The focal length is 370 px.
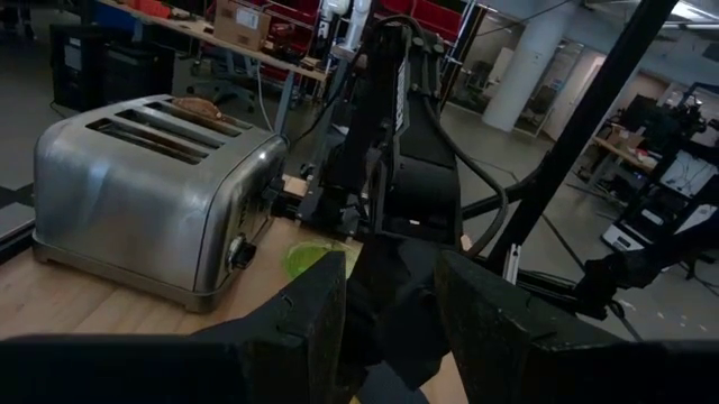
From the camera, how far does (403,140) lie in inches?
12.54

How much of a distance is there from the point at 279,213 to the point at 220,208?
0.32 meters

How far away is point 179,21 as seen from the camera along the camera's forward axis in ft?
8.56

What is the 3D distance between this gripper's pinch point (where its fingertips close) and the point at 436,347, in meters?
0.17

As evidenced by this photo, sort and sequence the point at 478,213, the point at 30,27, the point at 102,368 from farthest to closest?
1. the point at 30,27
2. the point at 478,213
3. the point at 102,368

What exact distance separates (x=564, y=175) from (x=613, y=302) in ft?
1.15

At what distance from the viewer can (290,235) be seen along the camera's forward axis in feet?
2.29

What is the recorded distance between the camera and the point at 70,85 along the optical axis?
257.9cm

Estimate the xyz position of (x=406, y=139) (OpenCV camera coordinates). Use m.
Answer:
(0.039, -0.058, 0.320)

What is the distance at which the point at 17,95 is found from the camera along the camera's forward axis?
2536 millimetres

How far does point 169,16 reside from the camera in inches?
102.39

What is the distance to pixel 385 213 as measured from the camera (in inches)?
11.72

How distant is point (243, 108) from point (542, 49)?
4.25 meters

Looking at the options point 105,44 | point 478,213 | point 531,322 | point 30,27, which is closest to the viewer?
point 531,322

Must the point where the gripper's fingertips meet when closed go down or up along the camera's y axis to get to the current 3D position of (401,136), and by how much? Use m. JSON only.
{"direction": "up", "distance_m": 0.080}

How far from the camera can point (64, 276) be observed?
1.496ft

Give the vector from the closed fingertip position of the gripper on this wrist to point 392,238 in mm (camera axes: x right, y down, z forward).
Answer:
(14, 7, 180)

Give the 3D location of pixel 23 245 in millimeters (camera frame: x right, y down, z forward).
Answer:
(-439, 52, 466)

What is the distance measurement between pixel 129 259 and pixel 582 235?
4402 mm

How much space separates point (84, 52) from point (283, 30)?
1.36m

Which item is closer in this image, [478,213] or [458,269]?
[458,269]

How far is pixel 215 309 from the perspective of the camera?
19.34 inches

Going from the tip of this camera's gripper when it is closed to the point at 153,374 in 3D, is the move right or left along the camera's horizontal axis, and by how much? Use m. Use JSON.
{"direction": "left", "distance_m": 0.030}

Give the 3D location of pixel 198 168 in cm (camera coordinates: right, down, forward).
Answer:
(-19.4, -4.3, 43.0)

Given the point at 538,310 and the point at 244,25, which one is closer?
the point at 538,310

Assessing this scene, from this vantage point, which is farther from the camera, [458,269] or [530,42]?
[530,42]
